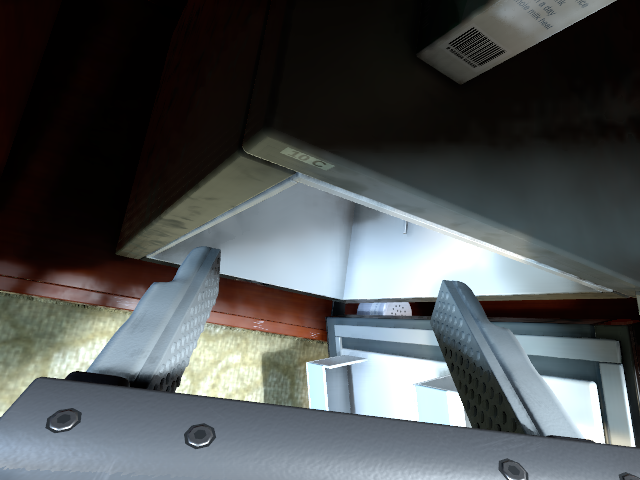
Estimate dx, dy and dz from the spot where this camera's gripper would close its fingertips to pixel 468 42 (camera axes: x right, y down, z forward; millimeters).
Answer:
(74, -121, 60)

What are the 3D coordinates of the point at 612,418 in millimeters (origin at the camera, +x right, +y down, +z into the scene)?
(253, 154, 371)

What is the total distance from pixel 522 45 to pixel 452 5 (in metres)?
0.04

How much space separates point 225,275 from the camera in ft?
2.13

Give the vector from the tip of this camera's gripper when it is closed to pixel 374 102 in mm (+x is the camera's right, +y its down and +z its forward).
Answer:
(24, -88, 56)

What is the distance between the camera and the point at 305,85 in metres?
0.20

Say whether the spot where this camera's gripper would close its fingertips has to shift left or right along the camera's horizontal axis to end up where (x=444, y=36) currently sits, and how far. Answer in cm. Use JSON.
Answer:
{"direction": "right", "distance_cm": 6.1}

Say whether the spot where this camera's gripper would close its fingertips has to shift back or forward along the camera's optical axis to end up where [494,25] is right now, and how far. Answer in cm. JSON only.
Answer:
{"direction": "forward", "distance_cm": 4.6}

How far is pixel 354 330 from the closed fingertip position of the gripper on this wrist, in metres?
0.54

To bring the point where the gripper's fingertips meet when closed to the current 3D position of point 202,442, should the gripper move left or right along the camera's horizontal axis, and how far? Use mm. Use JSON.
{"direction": "left", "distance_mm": 21}

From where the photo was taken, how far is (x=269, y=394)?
2.660ft

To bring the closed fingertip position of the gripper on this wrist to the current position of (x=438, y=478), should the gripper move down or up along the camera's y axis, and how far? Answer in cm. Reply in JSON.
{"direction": "down", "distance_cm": 1.9}

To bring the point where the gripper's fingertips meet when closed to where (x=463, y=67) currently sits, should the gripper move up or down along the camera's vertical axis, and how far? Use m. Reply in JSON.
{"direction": "up", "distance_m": 0.116}

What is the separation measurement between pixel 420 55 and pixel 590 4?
8.0 centimetres

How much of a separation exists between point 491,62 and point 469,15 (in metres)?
0.04

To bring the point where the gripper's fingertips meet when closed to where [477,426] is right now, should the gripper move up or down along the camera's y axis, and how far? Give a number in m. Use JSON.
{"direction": "down", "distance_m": 0.033}

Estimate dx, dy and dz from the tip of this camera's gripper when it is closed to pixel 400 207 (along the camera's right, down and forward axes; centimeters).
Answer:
(4.4, -3.7, 8.7)

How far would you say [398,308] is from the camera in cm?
76.8

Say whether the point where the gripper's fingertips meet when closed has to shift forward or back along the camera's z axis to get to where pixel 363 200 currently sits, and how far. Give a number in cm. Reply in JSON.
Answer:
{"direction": "forward", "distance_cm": 8.4}

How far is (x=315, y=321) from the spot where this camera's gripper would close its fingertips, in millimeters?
620
